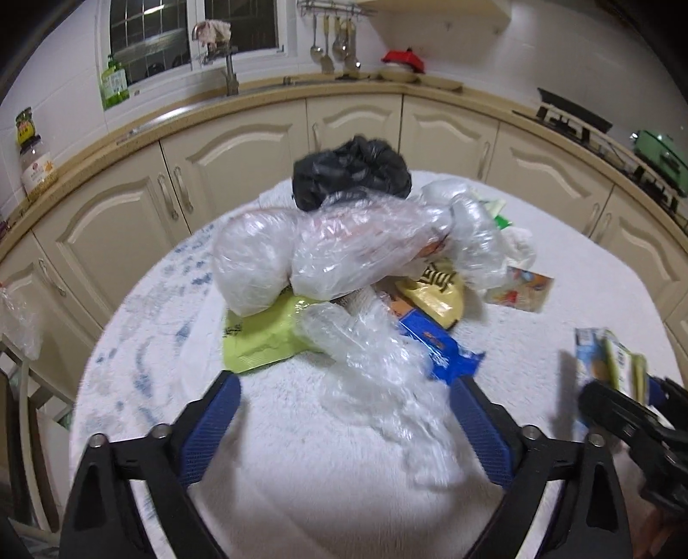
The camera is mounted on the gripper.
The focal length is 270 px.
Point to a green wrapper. (258,340)
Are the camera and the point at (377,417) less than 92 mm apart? no
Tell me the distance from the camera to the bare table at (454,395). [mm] No bare table in view, so I can't say.
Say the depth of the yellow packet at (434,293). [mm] 188 mm
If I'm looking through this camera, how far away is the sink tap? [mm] 732 mm
